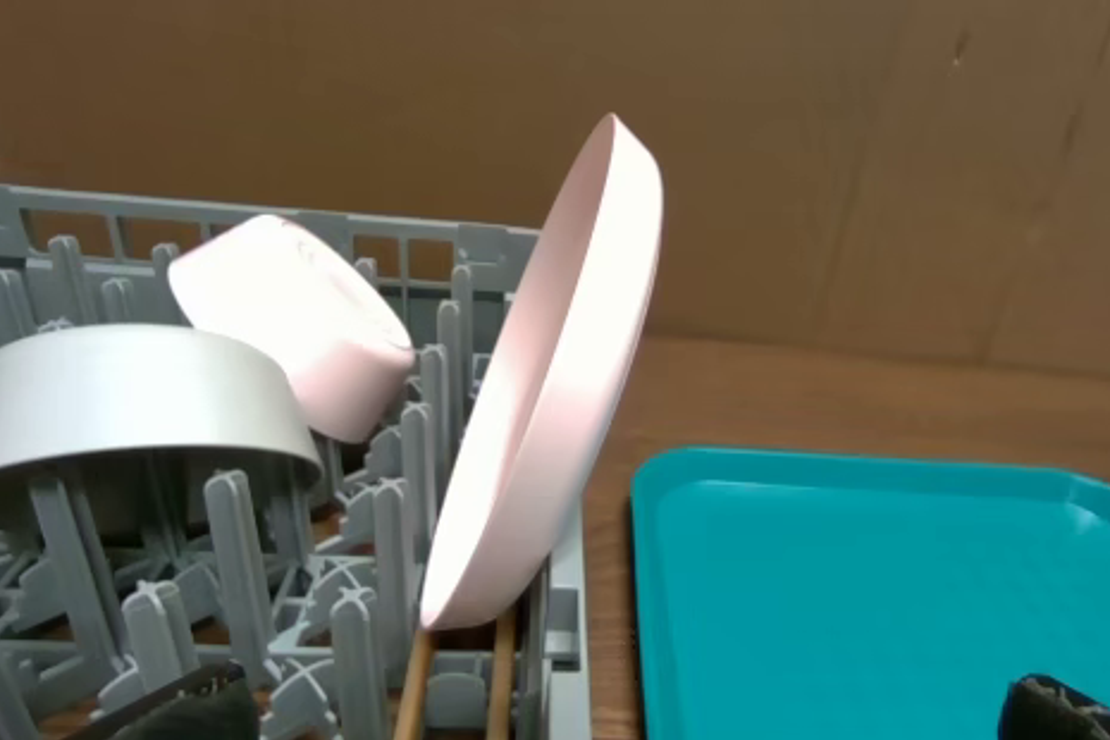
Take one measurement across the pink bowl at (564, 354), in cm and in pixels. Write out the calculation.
True size ≈ 14.3 cm
Opposite edges: (468, 623), (639, 142)
Size in the image = √((639 - 468)² + (623 - 142)²) = 510 px
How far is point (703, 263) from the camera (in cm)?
58.9
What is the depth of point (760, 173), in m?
0.553
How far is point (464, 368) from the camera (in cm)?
42.5
